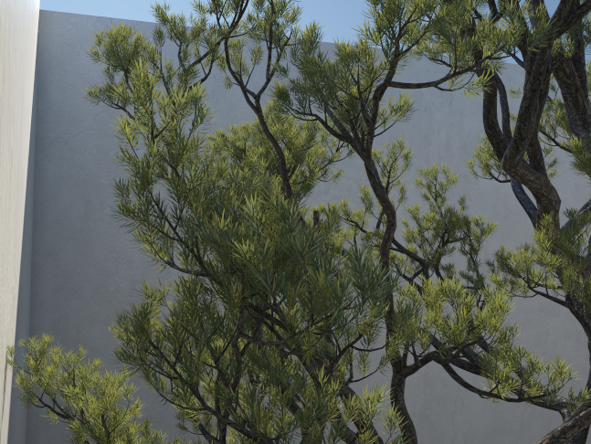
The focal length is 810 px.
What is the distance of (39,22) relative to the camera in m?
4.74

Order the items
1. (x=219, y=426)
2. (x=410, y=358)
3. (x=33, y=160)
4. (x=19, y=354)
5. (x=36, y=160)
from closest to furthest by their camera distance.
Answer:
(x=219, y=426), (x=19, y=354), (x=33, y=160), (x=36, y=160), (x=410, y=358)

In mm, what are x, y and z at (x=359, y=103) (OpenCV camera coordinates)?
(120, -222, 1592)

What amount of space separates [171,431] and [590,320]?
3.07 meters

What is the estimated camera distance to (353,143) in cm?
164

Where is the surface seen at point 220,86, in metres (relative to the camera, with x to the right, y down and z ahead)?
(-0.46, -0.82, 5.03)

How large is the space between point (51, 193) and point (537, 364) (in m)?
3.76

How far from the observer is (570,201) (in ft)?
18.7

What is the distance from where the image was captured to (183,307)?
108 cm

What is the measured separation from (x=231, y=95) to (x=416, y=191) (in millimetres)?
1346

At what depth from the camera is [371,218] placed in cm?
527

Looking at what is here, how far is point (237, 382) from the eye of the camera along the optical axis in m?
1.09

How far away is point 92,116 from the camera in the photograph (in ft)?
15.7

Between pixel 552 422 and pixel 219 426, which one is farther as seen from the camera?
pixel 552 422

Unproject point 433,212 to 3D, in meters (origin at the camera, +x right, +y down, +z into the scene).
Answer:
(0.50, -0.03, 3.00)

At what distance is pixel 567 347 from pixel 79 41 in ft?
12.4

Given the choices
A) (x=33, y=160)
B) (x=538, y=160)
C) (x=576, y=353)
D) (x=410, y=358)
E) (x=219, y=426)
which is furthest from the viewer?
(x=576, y=353)

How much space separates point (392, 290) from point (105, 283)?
3.84 metres

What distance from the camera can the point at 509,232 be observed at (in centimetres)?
556

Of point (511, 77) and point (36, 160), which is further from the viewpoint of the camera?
point (511, 77)

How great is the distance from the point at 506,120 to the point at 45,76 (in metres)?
2.93

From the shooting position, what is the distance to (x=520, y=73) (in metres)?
5.64

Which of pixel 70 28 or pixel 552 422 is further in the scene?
pixel 552 422
